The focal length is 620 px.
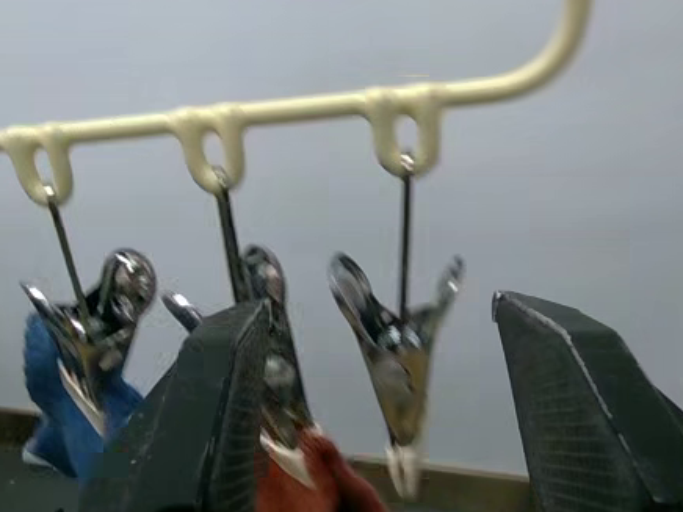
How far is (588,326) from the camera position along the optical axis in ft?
0.27

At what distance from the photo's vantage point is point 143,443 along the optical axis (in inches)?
2.65

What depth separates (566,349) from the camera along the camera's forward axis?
7.9 centimetres

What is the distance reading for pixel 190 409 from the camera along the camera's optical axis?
71 millimetres

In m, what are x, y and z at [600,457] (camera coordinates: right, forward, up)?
(0.029, 0.069, -0.023)

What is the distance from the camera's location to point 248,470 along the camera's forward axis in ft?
0.27

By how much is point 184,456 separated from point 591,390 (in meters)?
0.05

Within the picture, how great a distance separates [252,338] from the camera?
89mm

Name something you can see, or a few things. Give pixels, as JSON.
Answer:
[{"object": "bare end clip", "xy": [395, 354]}]

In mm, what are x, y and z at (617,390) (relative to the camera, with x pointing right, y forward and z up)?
(32, 71, -16)

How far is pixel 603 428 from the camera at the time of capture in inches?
2.70

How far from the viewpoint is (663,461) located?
0.06 meters
